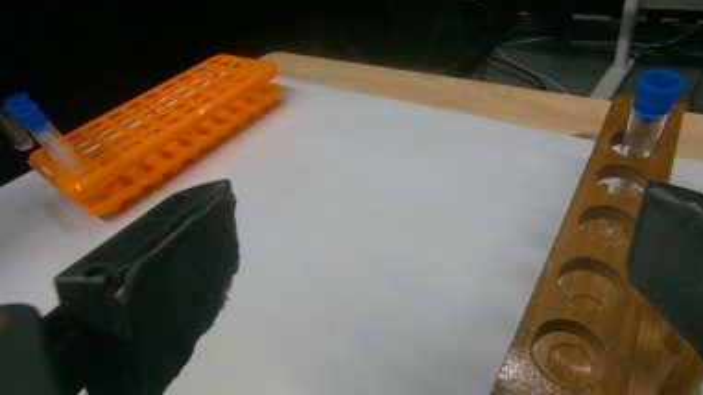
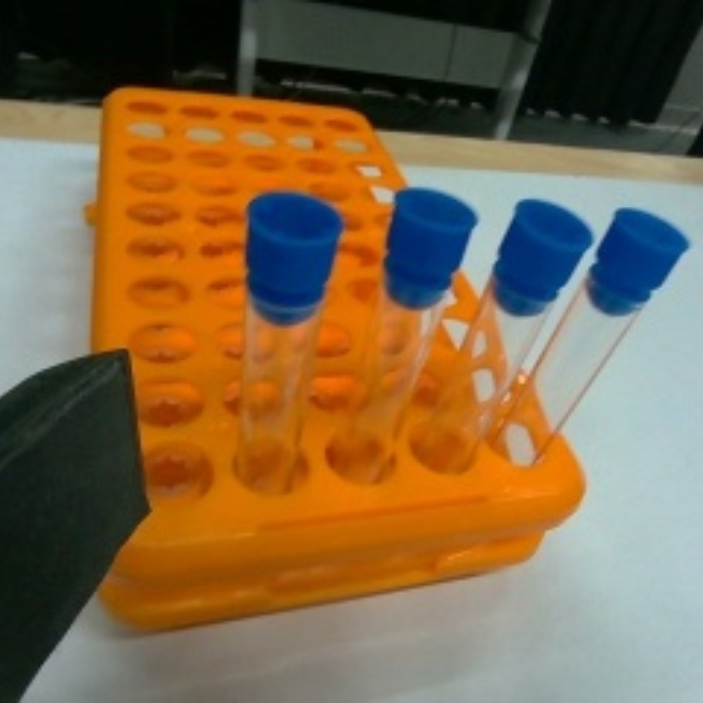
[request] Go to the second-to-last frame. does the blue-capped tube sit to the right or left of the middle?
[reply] Left.
